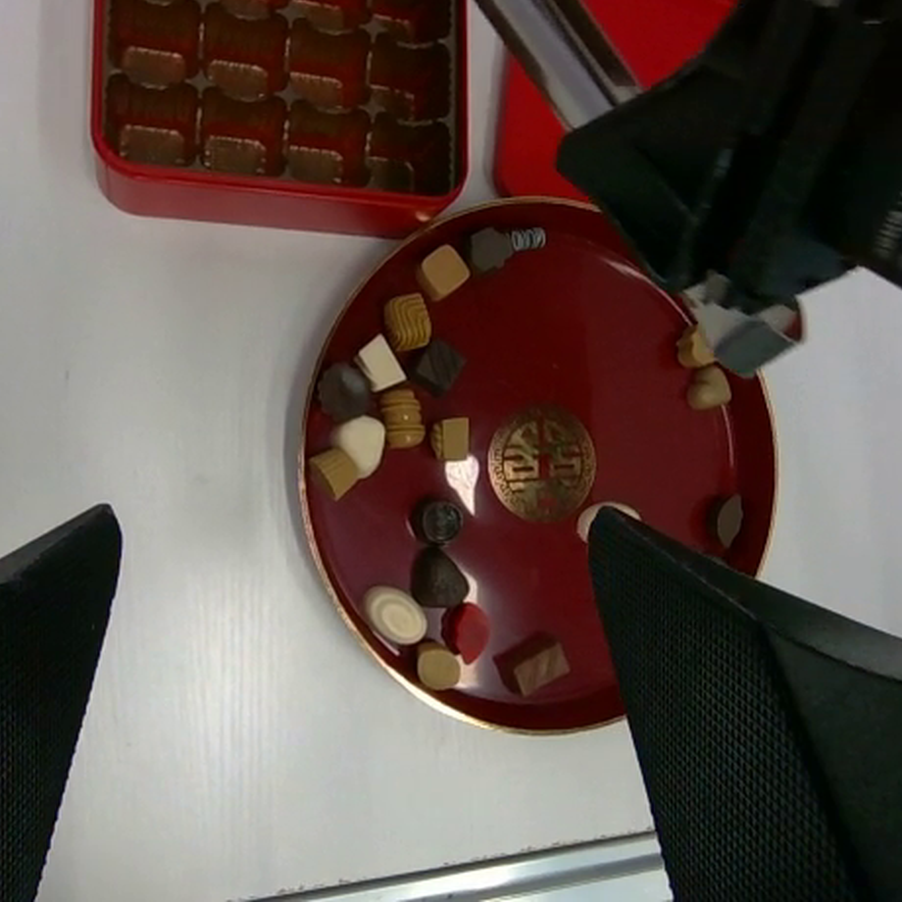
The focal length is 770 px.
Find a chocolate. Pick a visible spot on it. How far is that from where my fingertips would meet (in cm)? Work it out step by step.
Where the fingertips would meet: pixel (353, 530), depth ≈ 14.9 cm
Chocolate: pixel (440, 587), depth ≈ 41.6 cm
Forward = object depth - fingertip depth = 41.6 - 14.9 = 26.7 cm
Right of the fingertips ≈ 4.1 cm
Down from the fingertips ≈ 6.4 cm
Distance = √(forward² + right² + down²) = √(26.7² + 4.1² + 6.4²) = 27.8 cm
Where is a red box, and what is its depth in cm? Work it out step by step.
Pixel: (314, 112)
Opposite edges: (93, 99), (465, 99)
Span in pixels = 465 - 93 = 372 px
Real span ≈ 18.4 cm
Depth = focal length · real span / span in pixels = 770 · 18.4 / 372 = 38.1 cm
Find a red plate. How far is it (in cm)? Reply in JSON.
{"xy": [567, 332], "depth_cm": 46.6}
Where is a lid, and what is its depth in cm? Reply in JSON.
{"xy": [657, 10], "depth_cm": 50.0}
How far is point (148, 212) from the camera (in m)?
0.395
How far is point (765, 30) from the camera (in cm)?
17.8
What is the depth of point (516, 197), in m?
0.457
